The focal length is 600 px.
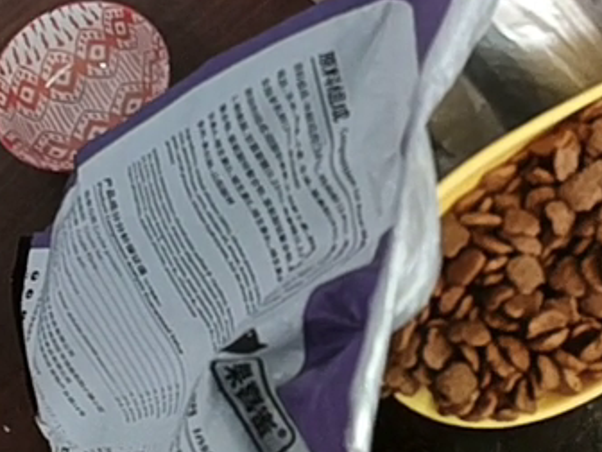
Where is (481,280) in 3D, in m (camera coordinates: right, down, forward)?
(0.035, 0.011, 0.116)

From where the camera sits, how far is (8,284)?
35.7 cm

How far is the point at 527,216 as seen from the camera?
0.375 feet

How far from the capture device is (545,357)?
4.41 inches

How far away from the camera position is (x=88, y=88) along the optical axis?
388 millimetres

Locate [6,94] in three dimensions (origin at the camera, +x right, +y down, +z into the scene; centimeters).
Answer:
(-18.8, -7.9, 34.6)

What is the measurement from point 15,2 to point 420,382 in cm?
44.2

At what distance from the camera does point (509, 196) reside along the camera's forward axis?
11.7 cm

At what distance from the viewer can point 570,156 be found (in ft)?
0.38

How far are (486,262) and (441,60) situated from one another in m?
0.04

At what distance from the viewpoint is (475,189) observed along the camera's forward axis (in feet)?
0.39

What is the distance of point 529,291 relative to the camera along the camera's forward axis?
11.3 cm

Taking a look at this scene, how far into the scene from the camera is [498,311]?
0.11 metres

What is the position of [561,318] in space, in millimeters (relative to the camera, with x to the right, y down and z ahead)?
(51, 19, 111)

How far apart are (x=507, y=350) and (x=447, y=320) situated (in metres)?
0.01

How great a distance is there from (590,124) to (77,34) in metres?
0.35

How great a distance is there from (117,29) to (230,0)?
0.324 feet

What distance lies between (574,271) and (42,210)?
0.34 m
